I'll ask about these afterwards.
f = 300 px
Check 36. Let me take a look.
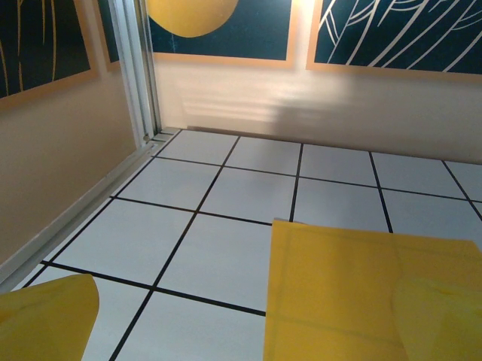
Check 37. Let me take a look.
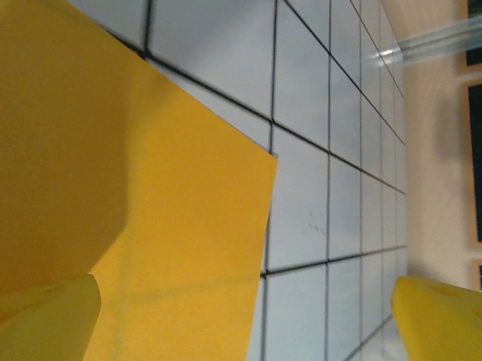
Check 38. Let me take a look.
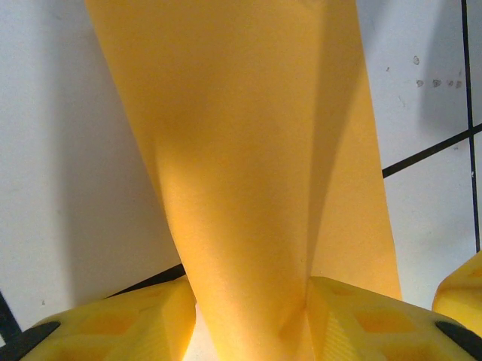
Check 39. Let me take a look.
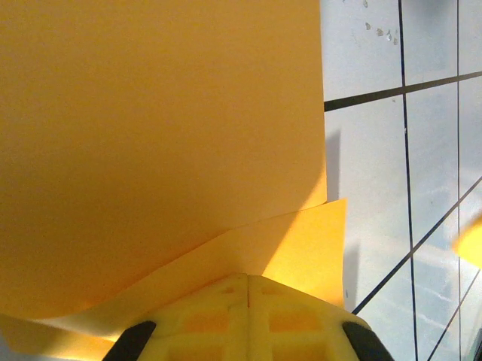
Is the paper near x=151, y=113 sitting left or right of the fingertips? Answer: left
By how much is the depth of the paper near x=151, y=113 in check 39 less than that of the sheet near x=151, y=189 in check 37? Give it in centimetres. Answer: 5.4
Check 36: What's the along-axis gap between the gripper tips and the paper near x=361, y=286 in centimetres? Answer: 11.1
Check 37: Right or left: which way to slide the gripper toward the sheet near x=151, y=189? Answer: left
